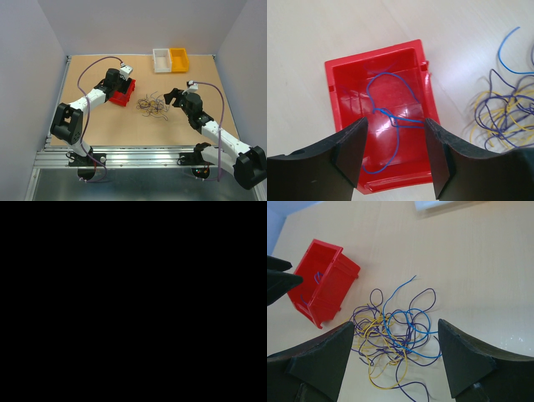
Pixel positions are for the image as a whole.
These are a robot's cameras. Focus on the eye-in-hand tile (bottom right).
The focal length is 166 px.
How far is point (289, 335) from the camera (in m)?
0.454
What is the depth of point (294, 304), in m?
0.410
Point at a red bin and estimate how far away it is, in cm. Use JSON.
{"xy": [325, 291], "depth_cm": 35.1}
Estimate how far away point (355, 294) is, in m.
0.391
